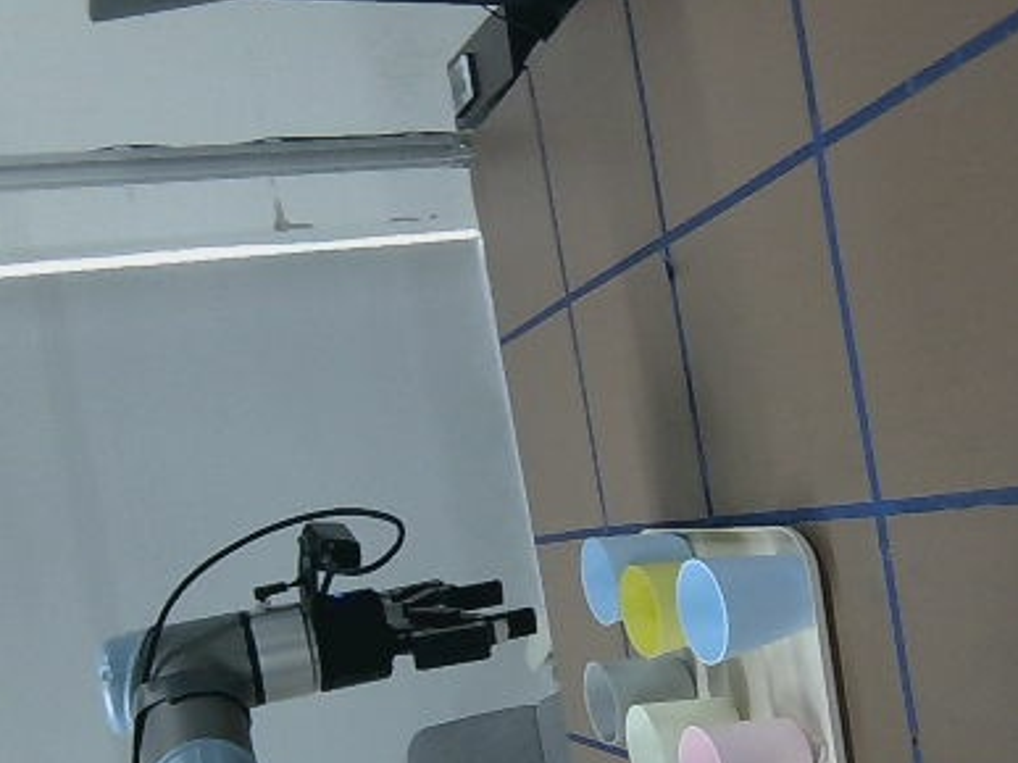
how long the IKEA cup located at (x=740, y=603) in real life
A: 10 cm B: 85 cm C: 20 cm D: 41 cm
A
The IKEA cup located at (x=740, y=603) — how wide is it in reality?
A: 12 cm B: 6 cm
B
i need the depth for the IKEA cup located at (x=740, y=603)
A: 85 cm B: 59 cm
A
